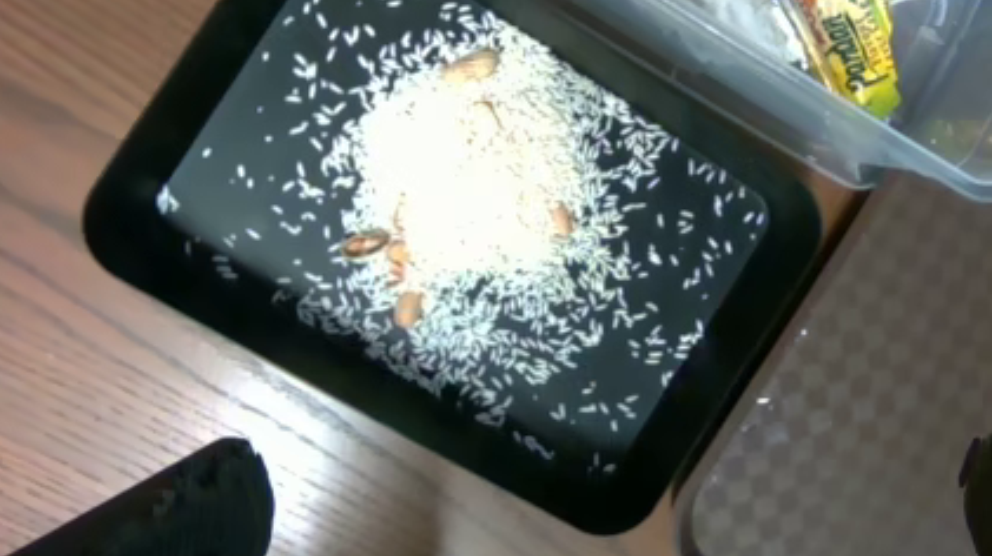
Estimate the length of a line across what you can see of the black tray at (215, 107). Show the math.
True size ≈ 29.5 cm
Opposite edges: (193, 40), (738, 387)
Apparent size = √((738 − 193)² + (387 − 40)²) = 646 px
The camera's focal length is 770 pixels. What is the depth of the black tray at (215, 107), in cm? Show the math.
Depth = focal length × true size ÷ apparent size = 770 × 29.5 ÷ 646 = 35.2 cm
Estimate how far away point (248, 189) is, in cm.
34.0
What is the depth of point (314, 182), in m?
0.34
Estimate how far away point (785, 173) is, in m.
0.39
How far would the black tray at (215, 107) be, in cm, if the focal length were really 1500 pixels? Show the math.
Depth = focal length × true size ÷ apparent size = 1500 × 29.5 ÷ 646 = 68.5 cm
